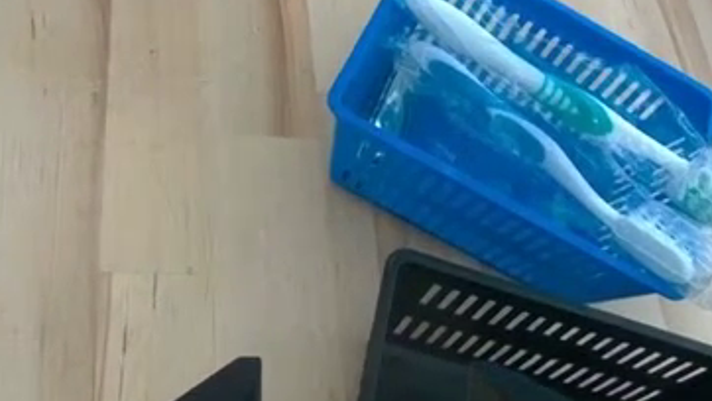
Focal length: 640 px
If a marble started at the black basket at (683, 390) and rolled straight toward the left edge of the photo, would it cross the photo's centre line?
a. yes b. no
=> a
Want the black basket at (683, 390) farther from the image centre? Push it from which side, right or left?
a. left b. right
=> a
